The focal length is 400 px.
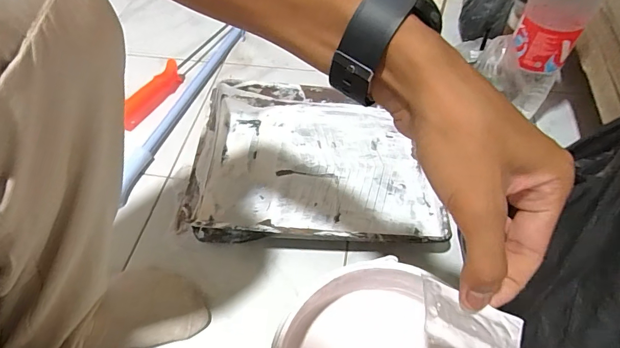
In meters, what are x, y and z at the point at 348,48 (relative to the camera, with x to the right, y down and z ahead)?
(0.020, -0.066, 0.208)

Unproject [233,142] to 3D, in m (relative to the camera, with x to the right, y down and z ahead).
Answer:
(-0.135, -0.056, 0.696)

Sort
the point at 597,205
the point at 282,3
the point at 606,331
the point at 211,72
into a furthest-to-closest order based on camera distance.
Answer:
1. the point at 211,72
2. the point at 606,331
3. the point at 597,205
4. the point at 282,3

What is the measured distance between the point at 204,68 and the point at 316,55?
65.9 centimetres

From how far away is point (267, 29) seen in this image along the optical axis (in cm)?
23.9

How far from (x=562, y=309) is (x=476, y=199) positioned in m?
0.316

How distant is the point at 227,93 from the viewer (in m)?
0.681

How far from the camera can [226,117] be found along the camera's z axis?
71.8cm

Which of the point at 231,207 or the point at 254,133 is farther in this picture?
the point at 254,133

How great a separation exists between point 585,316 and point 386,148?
34.5 centimetres

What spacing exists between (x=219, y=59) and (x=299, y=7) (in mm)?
679

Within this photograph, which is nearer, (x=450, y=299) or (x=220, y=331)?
(x=450, y=299)

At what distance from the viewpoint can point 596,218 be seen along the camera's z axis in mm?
341

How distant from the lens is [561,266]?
0.370 meters

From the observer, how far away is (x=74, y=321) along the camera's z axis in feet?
1.266

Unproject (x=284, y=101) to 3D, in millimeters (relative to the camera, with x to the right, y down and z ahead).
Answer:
(-45, -127, 693)

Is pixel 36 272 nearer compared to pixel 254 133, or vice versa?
pixel 36 272

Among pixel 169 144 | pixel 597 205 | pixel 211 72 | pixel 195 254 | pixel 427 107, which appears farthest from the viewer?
pixel 211 72

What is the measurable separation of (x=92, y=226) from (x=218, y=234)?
23.9cm

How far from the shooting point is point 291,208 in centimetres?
57.8

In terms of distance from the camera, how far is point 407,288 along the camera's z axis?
37.5 cm

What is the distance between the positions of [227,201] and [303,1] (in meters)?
0.436

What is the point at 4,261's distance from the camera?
285mm
